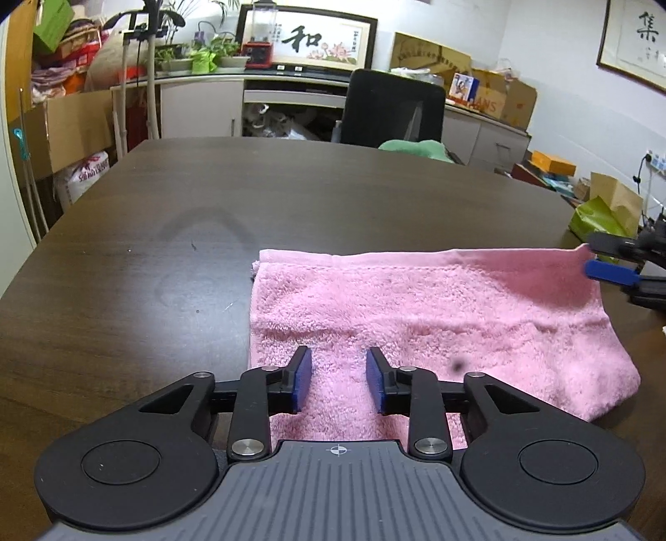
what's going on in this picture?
a gripper faces a pink towel lying on a dark brown table, with another gripper reaching in from the right and a cluttered office behind.
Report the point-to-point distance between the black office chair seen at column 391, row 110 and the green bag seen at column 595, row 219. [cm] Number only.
103.7
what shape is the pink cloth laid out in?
roughly a rectangle
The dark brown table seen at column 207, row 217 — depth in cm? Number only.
27.4
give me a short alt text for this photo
robot grippers around a pink towel on a dark table in a cluttered office.
